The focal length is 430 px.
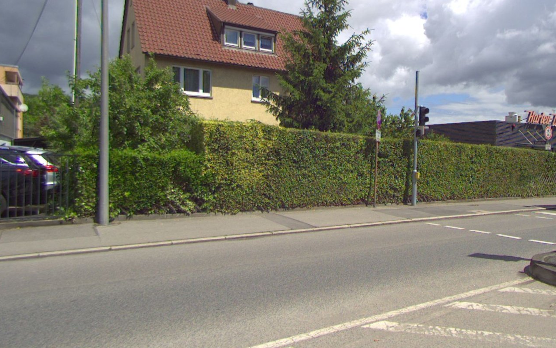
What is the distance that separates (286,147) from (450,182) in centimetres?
690

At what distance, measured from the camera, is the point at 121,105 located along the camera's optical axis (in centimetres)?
971

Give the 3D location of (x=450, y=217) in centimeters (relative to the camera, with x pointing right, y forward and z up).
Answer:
(454, 1092, -111)

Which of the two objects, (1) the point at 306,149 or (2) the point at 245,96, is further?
(2) the point at 245,96

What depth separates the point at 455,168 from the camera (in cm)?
1496

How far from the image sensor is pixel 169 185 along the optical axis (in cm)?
1019

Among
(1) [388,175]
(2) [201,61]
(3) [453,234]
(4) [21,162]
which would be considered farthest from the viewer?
(2) [201,61]

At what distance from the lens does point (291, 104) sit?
15.7m

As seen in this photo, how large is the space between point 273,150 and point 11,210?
6.00 meters

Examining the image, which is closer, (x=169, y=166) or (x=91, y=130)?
(x=169, y=166)

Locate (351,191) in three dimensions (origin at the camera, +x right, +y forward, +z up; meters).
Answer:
(2.24, 12.74, -0.51)

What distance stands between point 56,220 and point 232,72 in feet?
54.4

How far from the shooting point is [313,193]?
1206 centimetres

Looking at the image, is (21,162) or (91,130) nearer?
(21,162)

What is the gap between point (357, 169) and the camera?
42.0 feet

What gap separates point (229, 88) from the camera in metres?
24.3

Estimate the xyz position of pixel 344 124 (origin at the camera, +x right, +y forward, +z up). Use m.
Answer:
(2.45, 15.56, 1.73)

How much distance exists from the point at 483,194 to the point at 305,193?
8.20 metres

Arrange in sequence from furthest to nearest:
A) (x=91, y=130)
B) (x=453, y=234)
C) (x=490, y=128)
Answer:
(x=490, y=128), (x=91, y=130), (x=453, y=234)

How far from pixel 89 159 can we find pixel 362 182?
7.38m

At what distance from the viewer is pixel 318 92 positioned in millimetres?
15214

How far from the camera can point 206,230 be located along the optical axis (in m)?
8.70

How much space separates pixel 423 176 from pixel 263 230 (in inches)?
294
